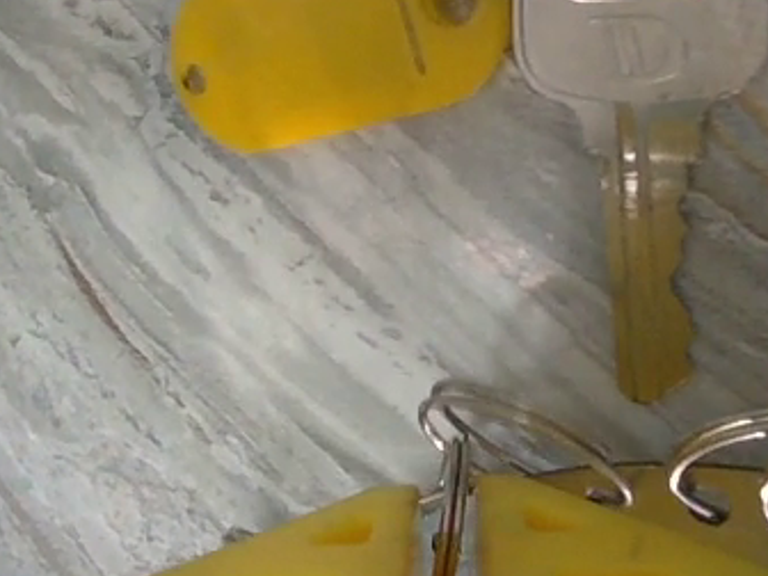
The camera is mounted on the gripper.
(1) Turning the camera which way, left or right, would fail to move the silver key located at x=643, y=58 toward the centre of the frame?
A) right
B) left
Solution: B
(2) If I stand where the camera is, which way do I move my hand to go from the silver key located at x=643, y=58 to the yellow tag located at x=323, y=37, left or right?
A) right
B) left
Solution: B
